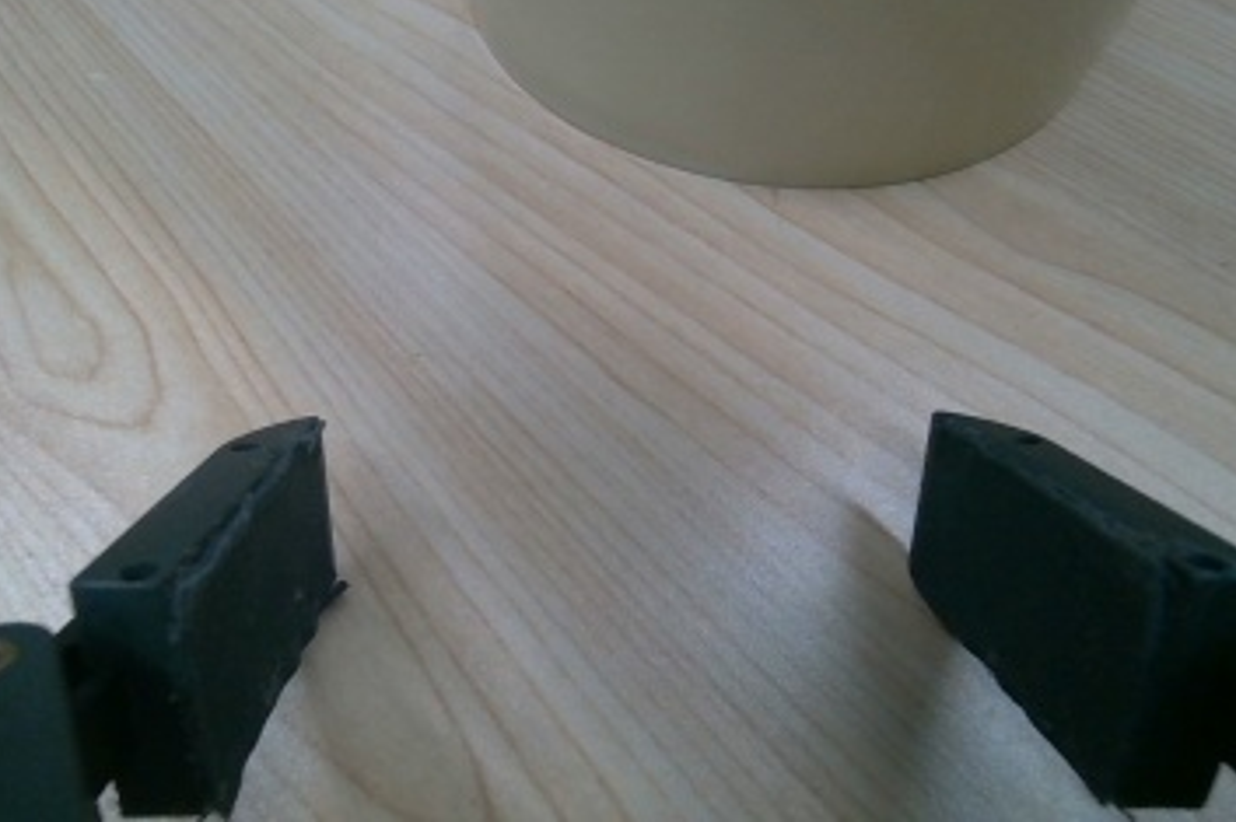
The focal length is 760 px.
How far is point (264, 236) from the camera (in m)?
0.130
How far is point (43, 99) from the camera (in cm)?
14.7
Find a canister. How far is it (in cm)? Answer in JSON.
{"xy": [796, 71], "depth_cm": 11.4}
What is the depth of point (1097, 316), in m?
0.121
